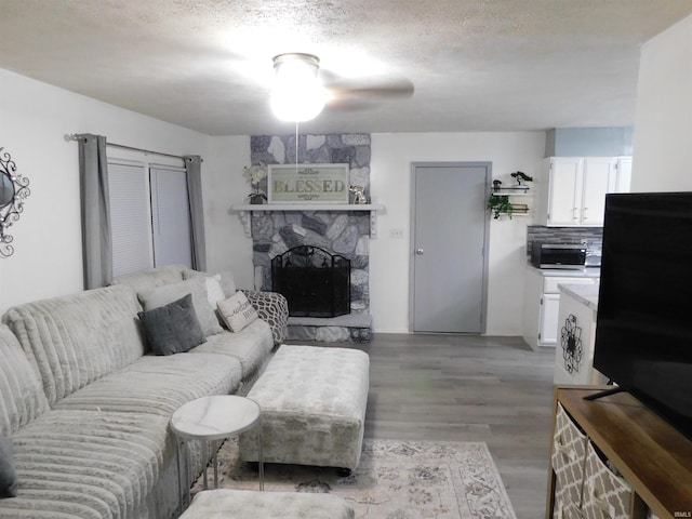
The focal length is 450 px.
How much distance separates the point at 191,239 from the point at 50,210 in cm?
183

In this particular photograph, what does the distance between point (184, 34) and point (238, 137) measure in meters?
3.41

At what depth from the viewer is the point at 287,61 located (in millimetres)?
2283

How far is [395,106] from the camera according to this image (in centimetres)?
358

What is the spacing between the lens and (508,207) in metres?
4.94

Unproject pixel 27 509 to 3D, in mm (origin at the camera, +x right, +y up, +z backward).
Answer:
(-1117, -878, -1588)

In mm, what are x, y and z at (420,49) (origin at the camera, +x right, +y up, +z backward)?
(359, 1019, -2193)

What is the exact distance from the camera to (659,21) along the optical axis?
1833 mm

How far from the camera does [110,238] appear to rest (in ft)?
10.9

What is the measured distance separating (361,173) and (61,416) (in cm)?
378

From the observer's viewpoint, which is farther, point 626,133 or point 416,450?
point 626,133

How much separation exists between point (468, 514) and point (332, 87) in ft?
8.44

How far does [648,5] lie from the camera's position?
1.69 metres

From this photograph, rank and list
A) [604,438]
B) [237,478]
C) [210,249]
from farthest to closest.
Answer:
[210,249]
[237,478]
[604,438]

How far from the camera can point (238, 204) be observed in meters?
5.20

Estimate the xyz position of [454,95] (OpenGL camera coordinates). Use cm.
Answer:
(77, 116, -321)

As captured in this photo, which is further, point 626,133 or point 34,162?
point 626,133

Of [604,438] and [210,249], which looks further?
[210,249]

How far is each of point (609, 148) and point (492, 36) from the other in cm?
325

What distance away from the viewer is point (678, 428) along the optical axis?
1.47 metres

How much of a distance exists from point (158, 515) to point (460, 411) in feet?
6.90

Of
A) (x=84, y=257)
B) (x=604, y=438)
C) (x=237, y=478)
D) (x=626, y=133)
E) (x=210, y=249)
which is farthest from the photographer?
(x=210, y=249)

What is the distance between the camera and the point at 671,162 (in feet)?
6.22
